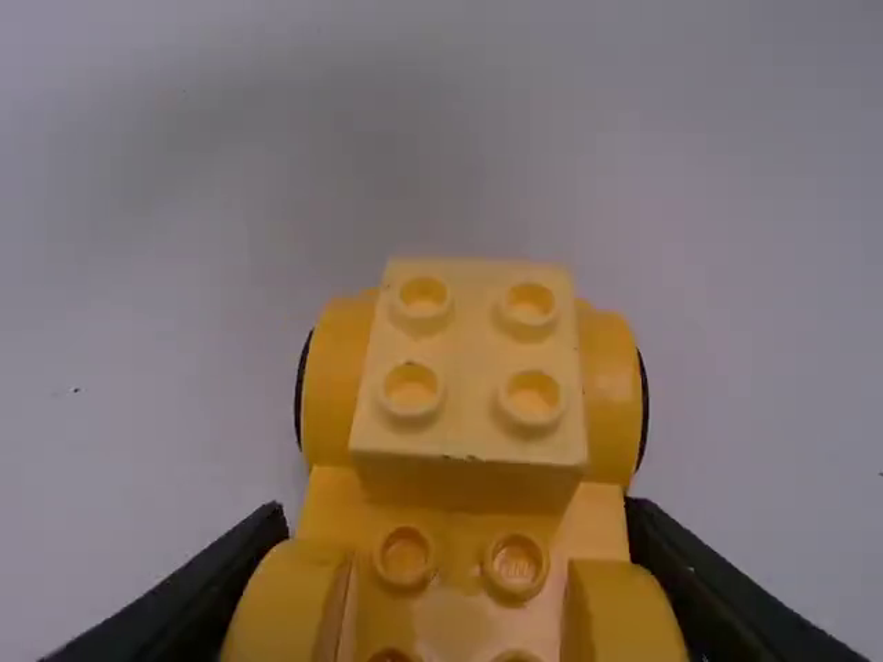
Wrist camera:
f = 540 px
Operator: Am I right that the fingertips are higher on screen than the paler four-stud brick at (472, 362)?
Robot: No.
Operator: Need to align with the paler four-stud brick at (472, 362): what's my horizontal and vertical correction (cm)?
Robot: Right 0 cm and up 3 cm.
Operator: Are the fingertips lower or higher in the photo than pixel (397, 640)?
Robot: Higher.
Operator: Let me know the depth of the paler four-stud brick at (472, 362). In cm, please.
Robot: 8 cm.
